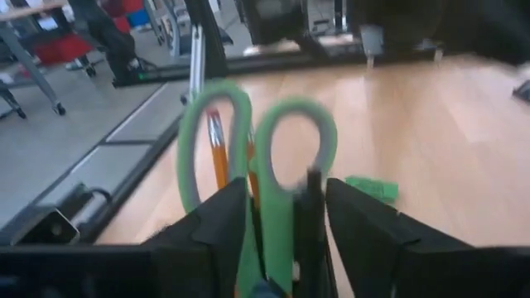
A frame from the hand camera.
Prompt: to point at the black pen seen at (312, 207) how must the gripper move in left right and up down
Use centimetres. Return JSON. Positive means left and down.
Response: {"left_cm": -0.9, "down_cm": 0.6}

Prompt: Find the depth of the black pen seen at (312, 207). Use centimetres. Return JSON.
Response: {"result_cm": 11.1}

